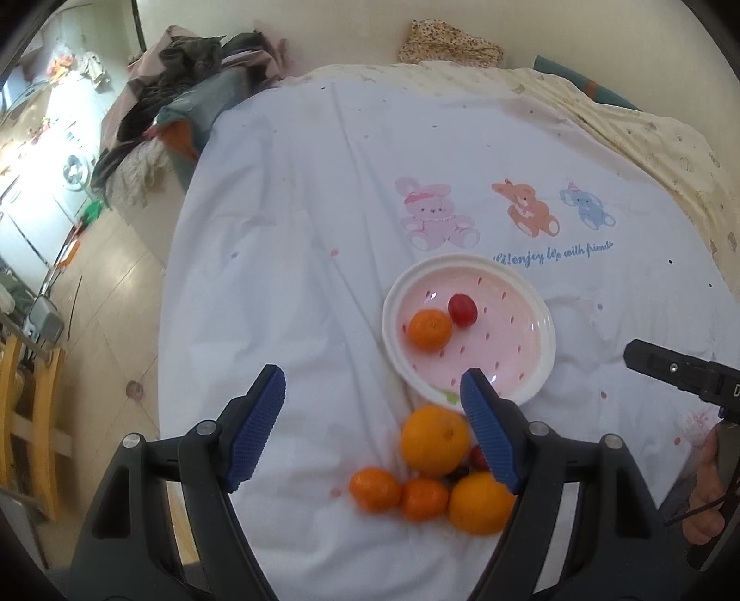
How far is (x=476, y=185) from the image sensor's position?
439 millimetres

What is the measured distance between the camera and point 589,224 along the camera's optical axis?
39.3 centimetres

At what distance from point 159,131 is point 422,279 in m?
0.445

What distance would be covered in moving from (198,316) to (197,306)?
14 mm

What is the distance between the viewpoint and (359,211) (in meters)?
0.396

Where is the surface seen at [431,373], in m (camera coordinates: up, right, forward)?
(-0.077, 0.060, 0.276)

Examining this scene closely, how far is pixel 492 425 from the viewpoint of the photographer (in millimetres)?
79

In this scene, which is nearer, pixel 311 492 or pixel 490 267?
pixel 311 492

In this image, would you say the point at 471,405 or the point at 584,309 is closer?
the point at 471,405

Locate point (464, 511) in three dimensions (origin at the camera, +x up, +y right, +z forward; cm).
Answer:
(-17.0, 7.3, 17.0)

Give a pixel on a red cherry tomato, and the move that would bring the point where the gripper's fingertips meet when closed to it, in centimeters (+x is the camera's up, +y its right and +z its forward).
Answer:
[463,310], offset (2.0, 10.0, 16.8)

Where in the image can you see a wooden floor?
(107, 324)

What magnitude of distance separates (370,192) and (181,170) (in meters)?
0.325

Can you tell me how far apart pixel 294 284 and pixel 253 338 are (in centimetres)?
7.9

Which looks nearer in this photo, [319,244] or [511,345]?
[511,345]

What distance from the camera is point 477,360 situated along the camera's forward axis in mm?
290

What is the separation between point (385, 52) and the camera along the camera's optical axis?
44.13 inches

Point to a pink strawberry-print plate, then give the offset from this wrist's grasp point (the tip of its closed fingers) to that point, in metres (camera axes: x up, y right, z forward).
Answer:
(518,379), offset (-0.053, 0.156, 0.133)

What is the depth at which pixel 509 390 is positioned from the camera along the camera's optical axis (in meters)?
0.254

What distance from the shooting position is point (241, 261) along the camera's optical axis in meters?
0.334
